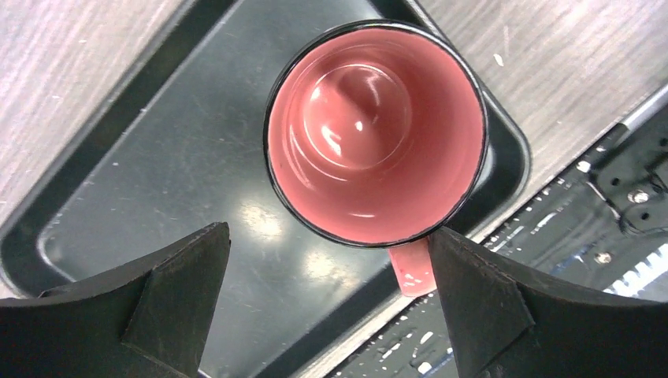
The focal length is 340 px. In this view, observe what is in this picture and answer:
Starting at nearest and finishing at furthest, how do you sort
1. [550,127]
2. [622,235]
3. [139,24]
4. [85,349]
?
[85,349], [139,24], [550,127], [622,235]

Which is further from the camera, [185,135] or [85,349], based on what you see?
[185,135]

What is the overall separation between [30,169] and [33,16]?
10.6 cm

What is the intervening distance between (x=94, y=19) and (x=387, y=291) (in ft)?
0.91

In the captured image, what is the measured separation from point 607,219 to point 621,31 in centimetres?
13.7

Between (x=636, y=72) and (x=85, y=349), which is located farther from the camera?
(x=636, y=72)

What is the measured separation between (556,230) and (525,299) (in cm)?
23.6

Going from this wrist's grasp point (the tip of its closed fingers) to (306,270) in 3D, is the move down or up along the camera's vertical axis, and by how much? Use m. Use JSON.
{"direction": "down", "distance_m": 0.047}

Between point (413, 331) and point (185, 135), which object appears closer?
point (185, 135)

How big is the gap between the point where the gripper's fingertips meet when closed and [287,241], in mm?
126

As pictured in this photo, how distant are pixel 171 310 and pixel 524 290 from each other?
9.3cm

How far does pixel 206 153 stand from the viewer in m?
0.25

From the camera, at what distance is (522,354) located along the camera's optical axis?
77mm

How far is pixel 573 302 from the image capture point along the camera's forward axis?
0.06 m

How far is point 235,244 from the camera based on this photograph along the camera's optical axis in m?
0.27

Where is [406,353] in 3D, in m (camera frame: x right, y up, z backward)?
(0.065, -0.146, -0.304)

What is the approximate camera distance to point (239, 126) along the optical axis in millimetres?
242

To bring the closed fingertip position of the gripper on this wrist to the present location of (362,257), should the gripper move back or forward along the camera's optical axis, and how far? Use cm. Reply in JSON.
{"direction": "forward", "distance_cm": 12.5}

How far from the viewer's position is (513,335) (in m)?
0.08

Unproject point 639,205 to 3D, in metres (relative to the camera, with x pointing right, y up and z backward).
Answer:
(0.228, -0.010, -0.251)

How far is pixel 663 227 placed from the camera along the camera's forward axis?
0.842 feet

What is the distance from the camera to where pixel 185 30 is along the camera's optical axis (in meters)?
0.21

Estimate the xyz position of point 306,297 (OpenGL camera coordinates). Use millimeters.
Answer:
(-22, -88, -284)

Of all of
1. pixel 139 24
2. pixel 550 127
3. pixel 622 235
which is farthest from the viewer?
pixel 622 235

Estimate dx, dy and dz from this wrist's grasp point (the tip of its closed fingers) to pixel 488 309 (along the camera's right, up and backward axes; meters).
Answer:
(0.045, -0.015, 0.056)

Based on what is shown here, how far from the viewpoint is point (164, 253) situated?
10.5 centimetres

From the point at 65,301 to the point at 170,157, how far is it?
202 millimetres
